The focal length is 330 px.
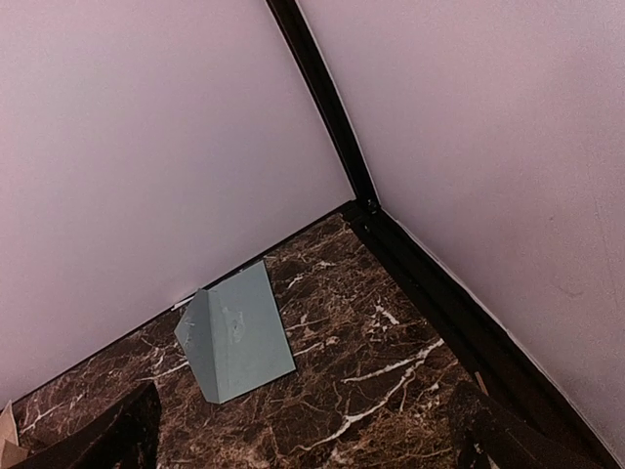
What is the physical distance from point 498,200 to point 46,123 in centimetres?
56.4

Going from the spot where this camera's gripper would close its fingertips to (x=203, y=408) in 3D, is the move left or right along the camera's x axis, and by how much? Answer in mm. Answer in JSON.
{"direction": "left", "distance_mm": 128}

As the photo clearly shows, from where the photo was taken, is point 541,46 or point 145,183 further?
point 145,183

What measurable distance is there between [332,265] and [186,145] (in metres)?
0.278

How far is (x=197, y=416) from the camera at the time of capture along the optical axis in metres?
0.372

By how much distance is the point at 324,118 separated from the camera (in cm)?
49.4

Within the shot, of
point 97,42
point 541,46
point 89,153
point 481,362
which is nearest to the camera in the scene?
point 541,46

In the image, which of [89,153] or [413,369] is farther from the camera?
[89,153]

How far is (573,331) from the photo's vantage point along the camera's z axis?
19.4 centimetres

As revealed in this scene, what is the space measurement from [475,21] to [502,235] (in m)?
0.174

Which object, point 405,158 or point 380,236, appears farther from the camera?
point 380,236

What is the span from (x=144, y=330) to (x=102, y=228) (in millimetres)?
200

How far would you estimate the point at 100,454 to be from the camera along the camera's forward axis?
2.27 inches

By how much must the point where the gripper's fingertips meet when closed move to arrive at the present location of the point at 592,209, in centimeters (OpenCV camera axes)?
(16.2, -6.6, 4.6)

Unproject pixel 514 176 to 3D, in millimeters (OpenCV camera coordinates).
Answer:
(147, -41, 200)

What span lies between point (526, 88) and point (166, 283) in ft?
1.925

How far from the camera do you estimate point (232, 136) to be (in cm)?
48.0

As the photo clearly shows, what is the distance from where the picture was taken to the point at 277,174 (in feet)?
1.748

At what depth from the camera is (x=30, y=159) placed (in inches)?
15.16

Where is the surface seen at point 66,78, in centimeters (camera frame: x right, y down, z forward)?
(-33.3, -22.0, 35.4)

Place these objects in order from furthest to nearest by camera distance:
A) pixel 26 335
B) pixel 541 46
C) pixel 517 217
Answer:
pixel 26 335 > pixel 517 217 > pixel 541 46

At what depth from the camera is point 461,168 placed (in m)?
0.264

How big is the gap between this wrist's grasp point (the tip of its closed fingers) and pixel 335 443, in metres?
0.250

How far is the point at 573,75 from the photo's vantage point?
10.9 cm

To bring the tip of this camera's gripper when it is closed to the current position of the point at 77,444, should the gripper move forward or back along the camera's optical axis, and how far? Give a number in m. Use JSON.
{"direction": "back", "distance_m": 0.039}

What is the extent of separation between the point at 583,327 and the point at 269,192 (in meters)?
0.470

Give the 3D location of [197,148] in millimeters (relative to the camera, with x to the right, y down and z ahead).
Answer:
(-158, -130, 472)
